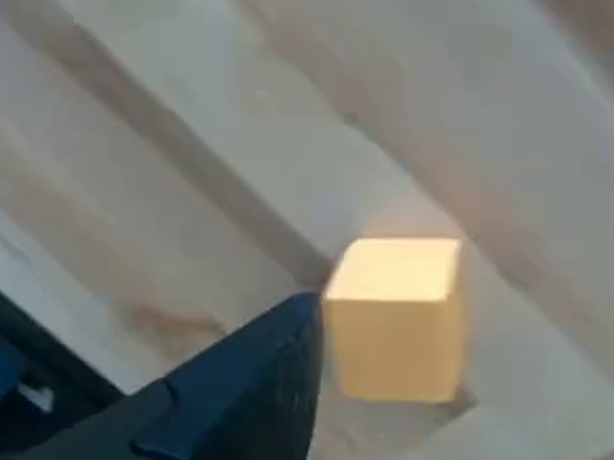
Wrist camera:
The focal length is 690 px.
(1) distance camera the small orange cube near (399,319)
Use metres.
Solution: 0.159 m
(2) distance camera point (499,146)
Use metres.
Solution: 0.157 m
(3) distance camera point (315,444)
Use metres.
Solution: 0.224 m
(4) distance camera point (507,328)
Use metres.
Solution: 0.180 m
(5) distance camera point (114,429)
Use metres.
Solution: 0.069 m
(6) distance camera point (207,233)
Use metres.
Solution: 0.198 m
